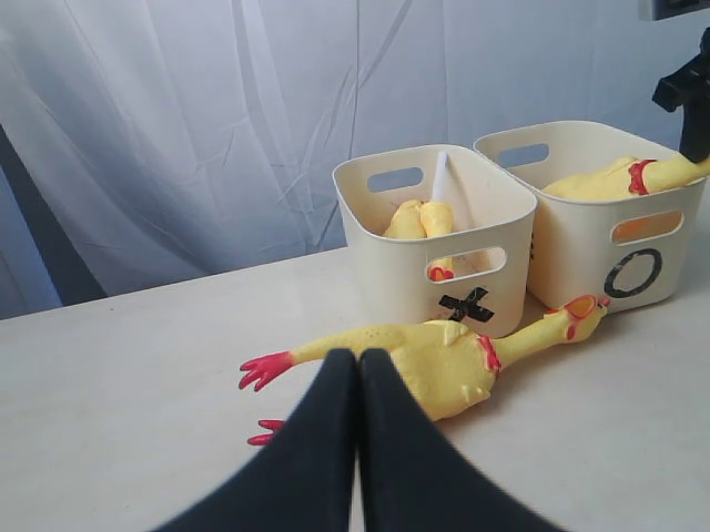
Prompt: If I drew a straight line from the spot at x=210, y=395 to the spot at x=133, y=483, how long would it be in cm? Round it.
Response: 11

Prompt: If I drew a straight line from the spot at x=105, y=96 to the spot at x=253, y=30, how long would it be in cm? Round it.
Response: 24

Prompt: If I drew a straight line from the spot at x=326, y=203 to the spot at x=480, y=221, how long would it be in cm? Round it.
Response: 33

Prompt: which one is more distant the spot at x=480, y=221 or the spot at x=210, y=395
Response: spot at x=480, y=221

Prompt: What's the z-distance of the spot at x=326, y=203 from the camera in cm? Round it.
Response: 92

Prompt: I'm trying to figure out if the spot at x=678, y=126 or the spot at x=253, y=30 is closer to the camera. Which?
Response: spot at x=253, y=30

